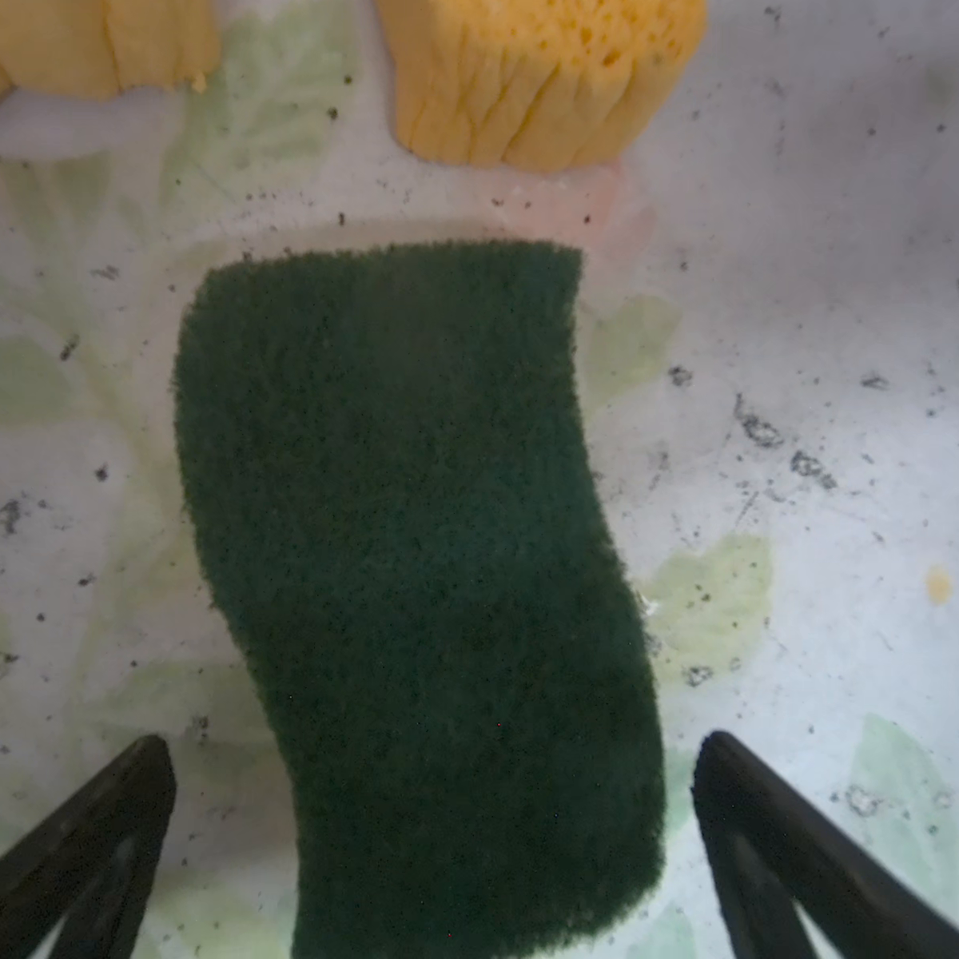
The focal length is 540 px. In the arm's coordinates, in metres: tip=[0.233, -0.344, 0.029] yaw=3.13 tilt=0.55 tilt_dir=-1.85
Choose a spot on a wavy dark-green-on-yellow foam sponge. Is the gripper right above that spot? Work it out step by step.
Wavy dark-green-on-yellow foam sponge: pixel (421, 590)
Spot straight below the gripper: (433, 774)
Offset right in the image ≈ -0.002 m
Offset up in the image ≈ 0.031 m
Image right, in the arm's axes = (cos(yaw), sin(yaw)) = (cos(3.13), sin(3.13)) = (-1.000, 0.012)
Image up, in the arm's axes = (-sin(yaw), cos(yaw)) = (-0.012, -1.000)
Move = offset right · image right + offset up · image up = -0.002 · (-1.000, 0.012) + 0.031 · (-0.012, -1.000) = (0.002, -0.031) m
Target = tip + move = (0.233, -0.344) + (0.002, -0.031) = (0.235, -0.375) m
Distance to move = √(0.002² + (-0.031)²) = 0.031 m
Lined up (within 0.02 m)? 0.031 ≥ 0.02, so no
